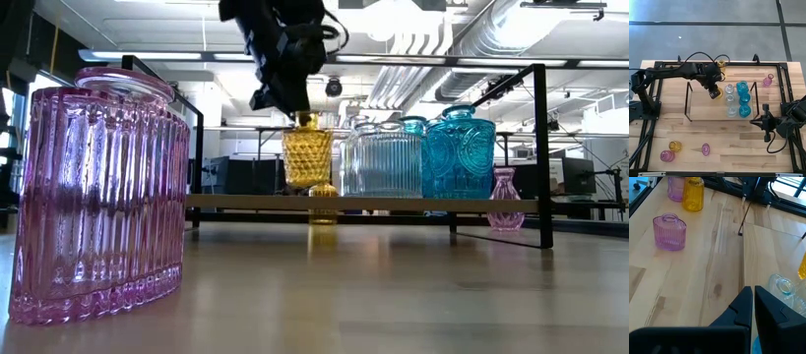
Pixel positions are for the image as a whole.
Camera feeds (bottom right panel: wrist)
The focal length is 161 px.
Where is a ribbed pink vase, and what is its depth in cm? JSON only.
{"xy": [669, 231], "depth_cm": 34.3}
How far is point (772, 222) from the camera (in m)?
0.606
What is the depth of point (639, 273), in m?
0.325
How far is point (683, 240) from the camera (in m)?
0.382
